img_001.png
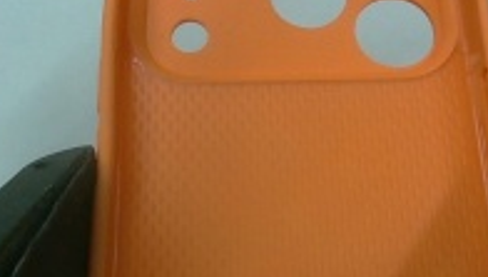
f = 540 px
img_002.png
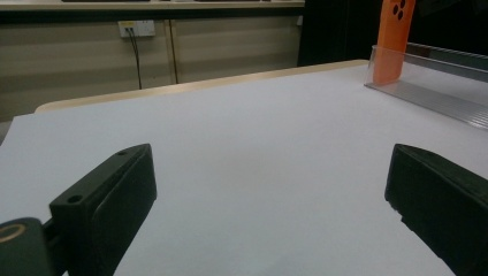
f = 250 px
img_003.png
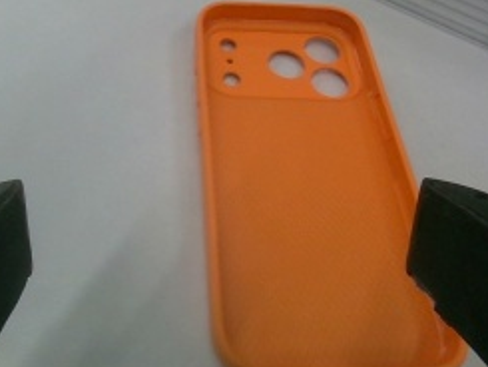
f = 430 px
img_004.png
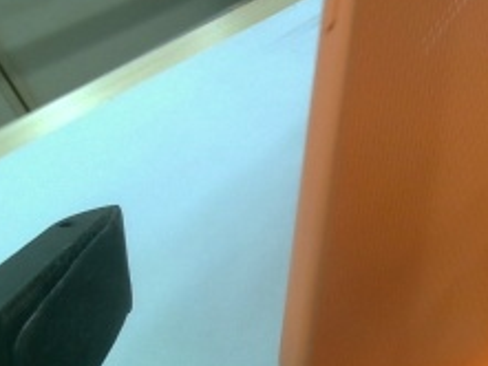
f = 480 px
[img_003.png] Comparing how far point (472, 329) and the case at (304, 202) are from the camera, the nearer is point (472, 329).
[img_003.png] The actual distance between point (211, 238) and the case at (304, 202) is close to four centimetres.
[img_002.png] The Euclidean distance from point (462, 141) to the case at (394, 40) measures twenty-three centimetres.
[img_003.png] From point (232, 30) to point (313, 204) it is nine centimetres.
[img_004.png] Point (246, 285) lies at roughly twenty-two centimetres from the camera.
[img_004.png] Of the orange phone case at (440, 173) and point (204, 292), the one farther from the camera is point (204, 292).
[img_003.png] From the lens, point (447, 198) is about nine centimetres away.
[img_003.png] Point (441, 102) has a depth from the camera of twenty-one centimetres.
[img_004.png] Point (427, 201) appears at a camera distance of twelve centimetres.
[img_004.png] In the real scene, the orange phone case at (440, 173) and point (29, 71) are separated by one hundred forty-nine centimetres, point to point.
